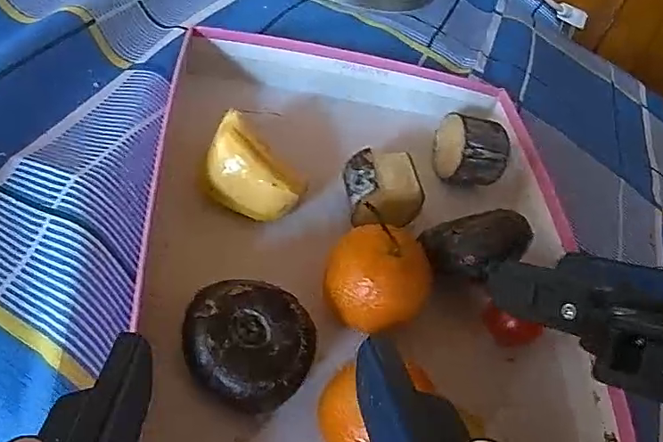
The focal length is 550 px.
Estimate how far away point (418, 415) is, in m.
0.09
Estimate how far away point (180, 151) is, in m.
0.25
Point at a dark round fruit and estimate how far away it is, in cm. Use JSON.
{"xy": [248, 339], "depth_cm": 17.2}
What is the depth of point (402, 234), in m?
0.20
